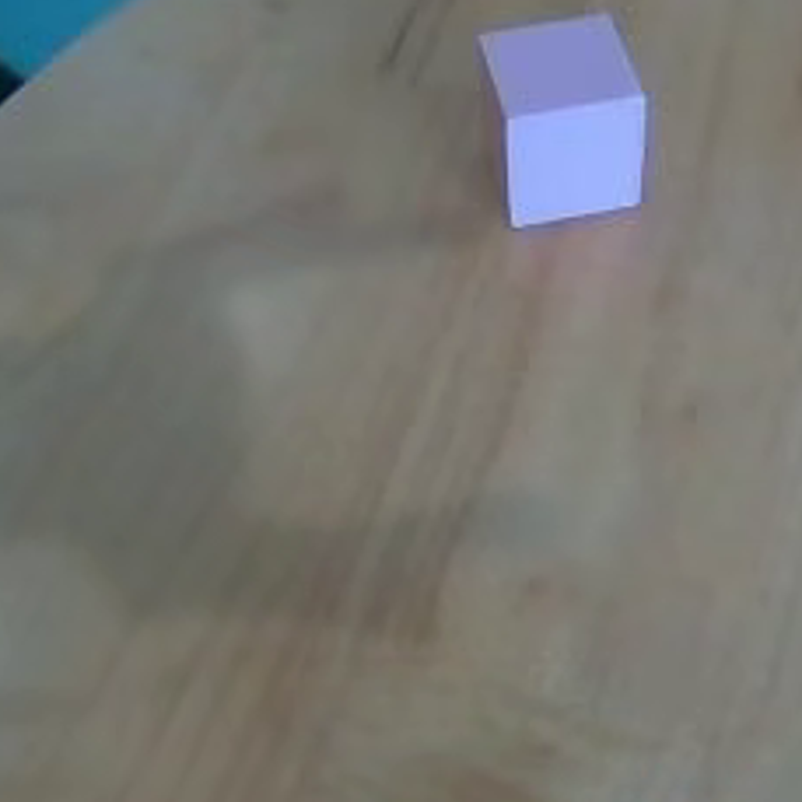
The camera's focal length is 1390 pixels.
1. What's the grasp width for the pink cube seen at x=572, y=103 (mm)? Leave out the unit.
31
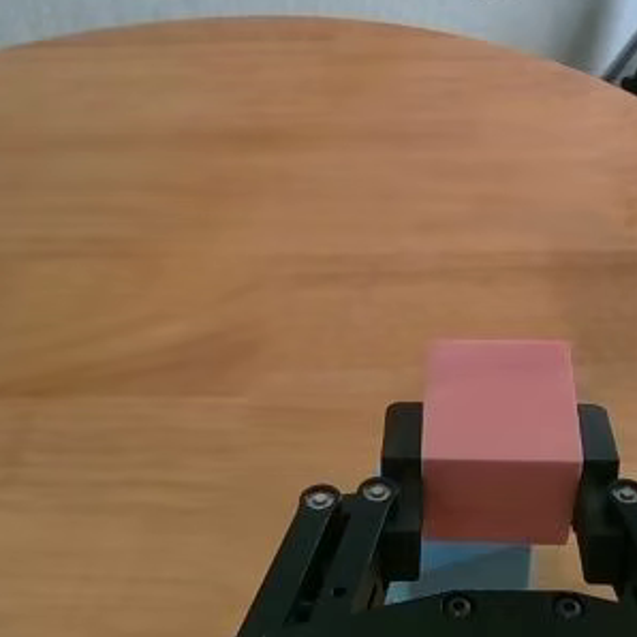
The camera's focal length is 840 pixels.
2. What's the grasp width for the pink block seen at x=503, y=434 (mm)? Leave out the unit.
29
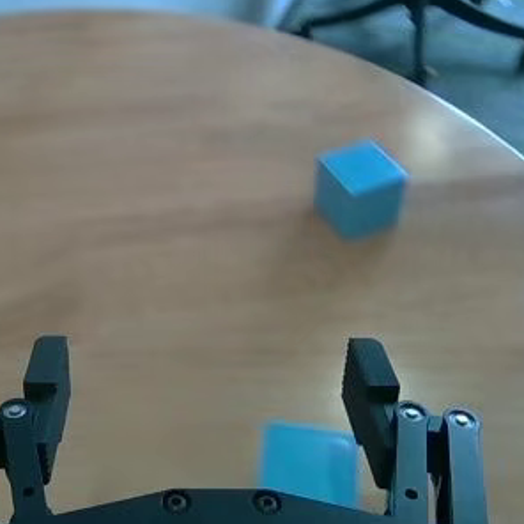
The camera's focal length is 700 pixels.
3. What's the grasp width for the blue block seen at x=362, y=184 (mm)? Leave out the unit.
40
